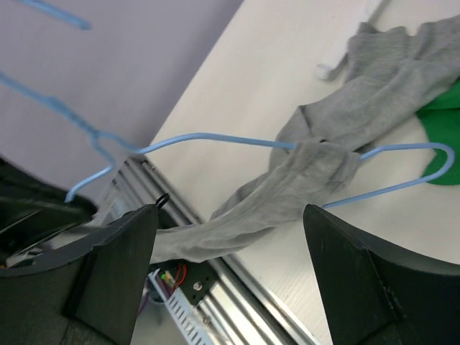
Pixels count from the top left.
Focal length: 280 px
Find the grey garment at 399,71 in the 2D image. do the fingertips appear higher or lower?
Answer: Lower.
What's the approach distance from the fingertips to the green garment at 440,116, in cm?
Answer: Approx. 18.2 cm.
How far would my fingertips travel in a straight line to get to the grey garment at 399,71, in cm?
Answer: Approx. 33.5 cm.
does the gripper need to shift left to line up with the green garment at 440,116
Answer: No.
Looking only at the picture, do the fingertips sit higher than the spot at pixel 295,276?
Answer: Yes.
